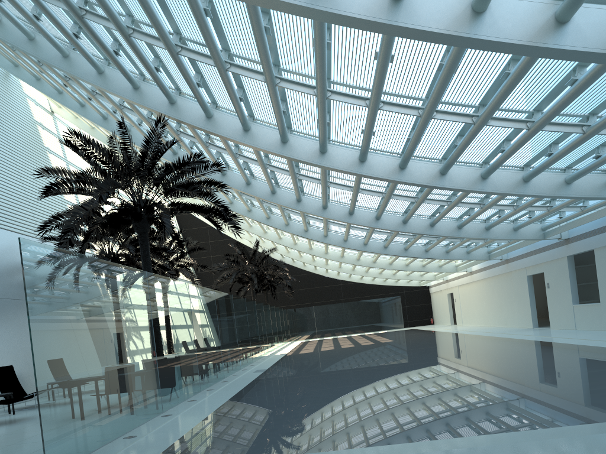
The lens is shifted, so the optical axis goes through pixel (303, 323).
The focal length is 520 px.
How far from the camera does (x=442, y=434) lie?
5648 mm

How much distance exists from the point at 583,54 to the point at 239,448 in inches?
241

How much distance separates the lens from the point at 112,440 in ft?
24.1

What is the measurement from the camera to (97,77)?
12484 millimetres

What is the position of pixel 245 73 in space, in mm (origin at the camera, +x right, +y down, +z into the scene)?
(-1037, -4542, 9366)

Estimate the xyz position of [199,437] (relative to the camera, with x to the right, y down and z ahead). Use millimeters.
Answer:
(-1424, 1576, 7075)

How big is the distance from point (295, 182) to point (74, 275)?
1015cm

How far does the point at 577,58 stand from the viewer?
6.08 m

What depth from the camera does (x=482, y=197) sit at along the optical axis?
15.1m

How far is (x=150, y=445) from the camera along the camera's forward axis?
22.5ft

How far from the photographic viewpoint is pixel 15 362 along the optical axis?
15501 millimetres

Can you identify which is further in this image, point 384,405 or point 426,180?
point 426,180

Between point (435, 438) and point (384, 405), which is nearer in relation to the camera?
point (435, 438)

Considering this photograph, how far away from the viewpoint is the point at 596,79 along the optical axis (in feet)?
23.3

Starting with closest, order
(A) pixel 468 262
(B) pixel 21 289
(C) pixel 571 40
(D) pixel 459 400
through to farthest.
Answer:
(C) pixel 571 40 < (D) pixel 459 400 < (B) pixel 21 289 < (A) pixel 468 262

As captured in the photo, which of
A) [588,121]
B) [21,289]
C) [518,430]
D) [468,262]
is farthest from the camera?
[468,262]

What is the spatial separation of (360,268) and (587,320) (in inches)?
796

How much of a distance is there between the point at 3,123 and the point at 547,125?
771 inches

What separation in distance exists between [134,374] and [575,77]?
26.4 ft

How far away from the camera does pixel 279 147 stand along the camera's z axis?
12274mm

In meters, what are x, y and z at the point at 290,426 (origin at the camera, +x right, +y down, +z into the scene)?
(-0.17, 1.43, 7.11)

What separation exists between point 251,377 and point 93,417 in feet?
27.2

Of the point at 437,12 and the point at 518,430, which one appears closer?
the point at 518,430
